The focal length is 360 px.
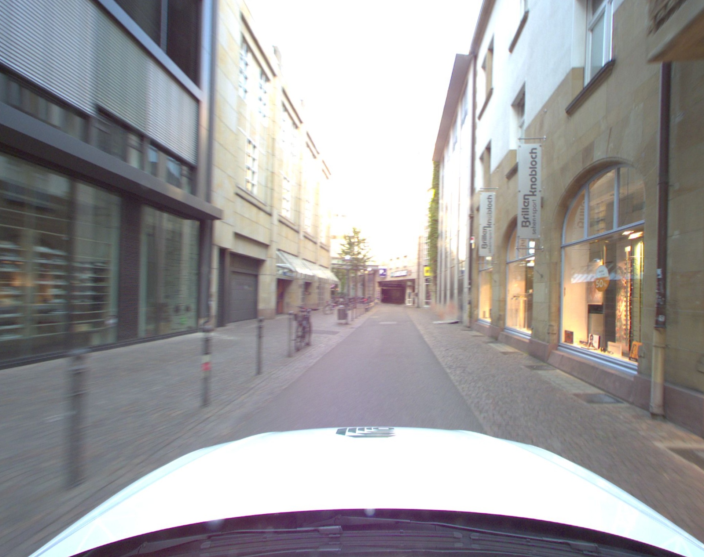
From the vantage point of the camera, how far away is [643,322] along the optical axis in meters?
4.61

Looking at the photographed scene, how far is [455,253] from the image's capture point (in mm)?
19812

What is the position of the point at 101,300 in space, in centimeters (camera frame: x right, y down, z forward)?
(-584, 52, 840)

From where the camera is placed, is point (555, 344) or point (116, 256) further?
point (116, 256)

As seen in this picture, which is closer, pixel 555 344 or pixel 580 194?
pixel 580 194

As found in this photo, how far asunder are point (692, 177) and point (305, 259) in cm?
2351

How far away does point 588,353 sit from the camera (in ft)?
20.6

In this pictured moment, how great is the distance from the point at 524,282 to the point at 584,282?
3.90 meters

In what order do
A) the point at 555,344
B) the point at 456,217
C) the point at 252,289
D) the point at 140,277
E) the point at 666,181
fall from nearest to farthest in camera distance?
the point at 666,181, the point at 555,344, the point at 140,277, the point at 252,289, the point at 456,217

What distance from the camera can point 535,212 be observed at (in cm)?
811

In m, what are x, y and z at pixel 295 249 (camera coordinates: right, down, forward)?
(-3.71, -1.82, 23.35)

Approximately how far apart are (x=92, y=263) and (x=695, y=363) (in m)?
11.4

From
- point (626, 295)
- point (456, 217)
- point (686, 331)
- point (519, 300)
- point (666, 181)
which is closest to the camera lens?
point (686, 331)

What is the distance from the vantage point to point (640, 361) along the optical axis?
15.3 ft

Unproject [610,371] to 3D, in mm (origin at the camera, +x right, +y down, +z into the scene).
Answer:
(4003, 1425, 5372)

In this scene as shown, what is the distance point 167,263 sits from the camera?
12.4 meters

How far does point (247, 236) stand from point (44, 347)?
29.4 ft

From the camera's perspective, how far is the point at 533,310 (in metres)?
8.38

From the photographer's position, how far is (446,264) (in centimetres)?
2397

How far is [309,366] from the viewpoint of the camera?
7458 millimetres

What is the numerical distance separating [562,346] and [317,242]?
932 inches

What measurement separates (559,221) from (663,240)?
11.2ft

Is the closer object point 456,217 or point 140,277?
point 140,277
